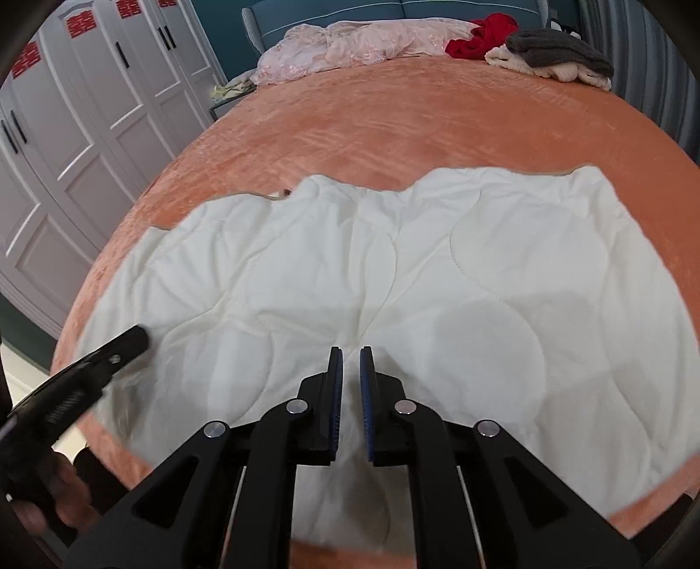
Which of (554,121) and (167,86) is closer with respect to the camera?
(554,121)

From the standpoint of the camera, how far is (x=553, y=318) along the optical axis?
10.0cm

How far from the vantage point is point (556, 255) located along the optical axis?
0.116m

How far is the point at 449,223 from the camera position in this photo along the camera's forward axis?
0.525 ft

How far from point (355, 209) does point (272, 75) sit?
136.9 cm

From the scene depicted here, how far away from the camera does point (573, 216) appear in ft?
0.417

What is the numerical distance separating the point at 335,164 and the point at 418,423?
34.9 cm

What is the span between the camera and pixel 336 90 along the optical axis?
642mm

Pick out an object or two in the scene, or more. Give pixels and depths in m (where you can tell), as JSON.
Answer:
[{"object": "teal padded headboard", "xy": [332, 13]}, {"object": "orange plush bedspread", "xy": [393, 127], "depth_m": 0.384}]

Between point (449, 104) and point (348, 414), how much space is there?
542 millimetres

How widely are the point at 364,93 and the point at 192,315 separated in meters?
0.652

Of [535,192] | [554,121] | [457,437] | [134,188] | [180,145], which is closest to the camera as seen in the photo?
[457,437]

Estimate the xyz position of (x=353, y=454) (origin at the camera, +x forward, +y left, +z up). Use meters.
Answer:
(0.099, -0.002, -0.072)

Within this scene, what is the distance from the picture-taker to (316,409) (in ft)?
0.259

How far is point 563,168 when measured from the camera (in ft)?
0.794

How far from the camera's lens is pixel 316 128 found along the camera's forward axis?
0.460 metres

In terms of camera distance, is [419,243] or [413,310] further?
[419,243]

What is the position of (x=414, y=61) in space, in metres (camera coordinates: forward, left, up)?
(0.767, -0.257, 0.870)
